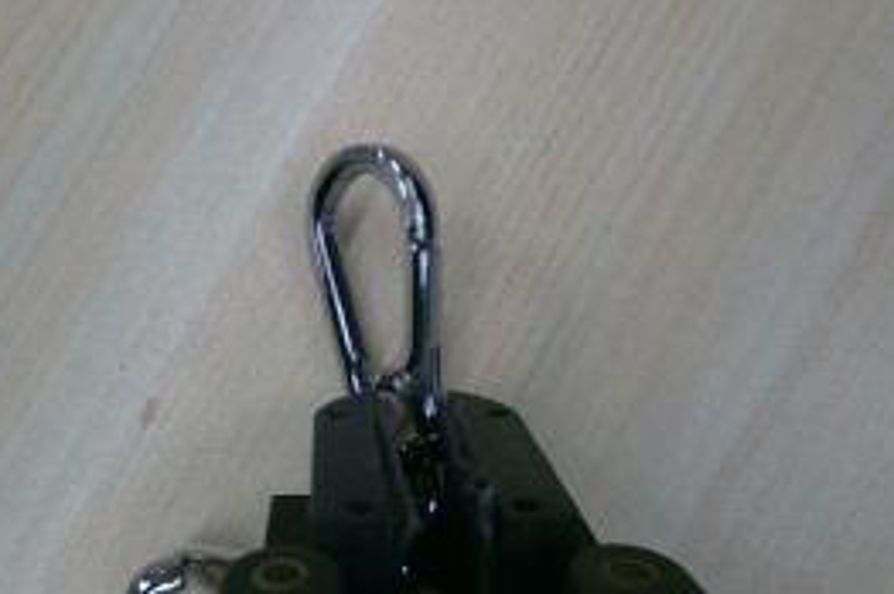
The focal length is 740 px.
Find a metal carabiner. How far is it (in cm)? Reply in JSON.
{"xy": [407, 380], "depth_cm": 9.7}
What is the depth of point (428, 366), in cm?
10.2
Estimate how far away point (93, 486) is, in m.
0.115
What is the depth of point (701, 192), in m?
0.111
